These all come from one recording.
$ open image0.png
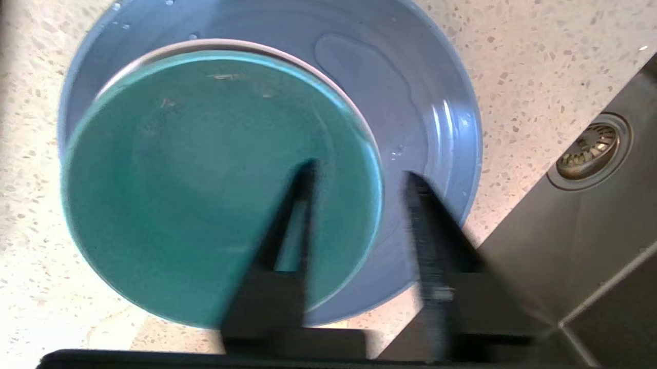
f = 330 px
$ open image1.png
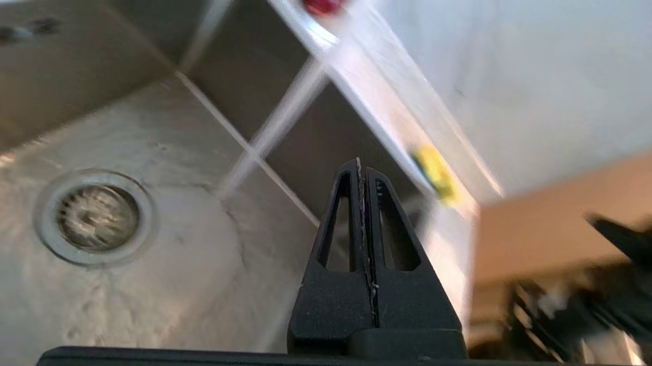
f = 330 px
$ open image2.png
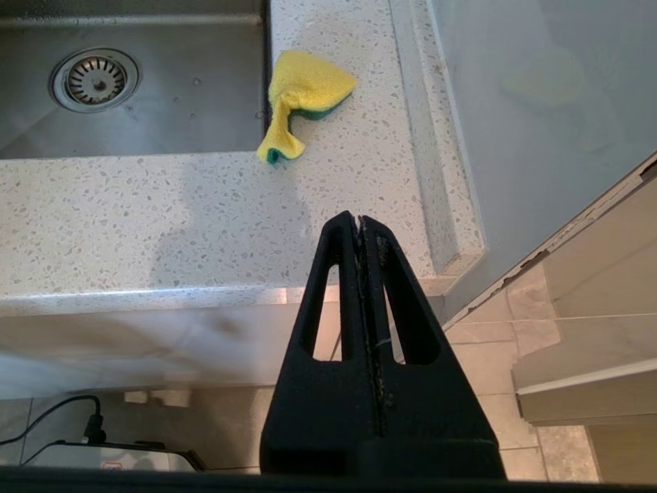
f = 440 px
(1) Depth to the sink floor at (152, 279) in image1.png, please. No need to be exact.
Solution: Seen from the camera, the sink floor at (152, 279) in image1.png lies at a depth of 16 inches.
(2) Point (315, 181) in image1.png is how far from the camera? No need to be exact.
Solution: From the lens, point (315, 181) in image1.png is about 22 inches away.
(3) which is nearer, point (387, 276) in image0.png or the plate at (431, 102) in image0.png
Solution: Out of point (387, 276) in image0.png and the plate at (431, 102) in image0.png, closest to the camera is the plate at (431, 102) in image0.png.
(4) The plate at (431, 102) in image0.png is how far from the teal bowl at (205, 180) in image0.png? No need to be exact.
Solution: The segment joining the teal bowl at (205, 180) in image0.png and the plate at (431, 102) in image0.png has a length of 5 inches.
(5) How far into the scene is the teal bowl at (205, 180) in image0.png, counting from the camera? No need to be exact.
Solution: From where the picture was taken, the teal bowl at (205, 180) in image0.png is about 6 inches away.
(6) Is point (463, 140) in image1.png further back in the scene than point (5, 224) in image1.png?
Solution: yes
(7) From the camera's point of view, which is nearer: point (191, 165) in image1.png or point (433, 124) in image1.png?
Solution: Between point (191, 165) in image1.png and point (433, 124) in image1.png, the lens is nearest to point (191, 165) in image1.png.
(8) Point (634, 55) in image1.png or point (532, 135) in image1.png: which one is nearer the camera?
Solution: Out of point (634, 55) in image1.png and point (532, 135) in image1.png, closest to the camera is point (634, 55) in image1.png.
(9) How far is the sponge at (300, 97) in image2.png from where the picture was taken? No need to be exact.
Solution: From where the picture was taken, the sponge at (300, 97) in image2.png is about 12 inches away.
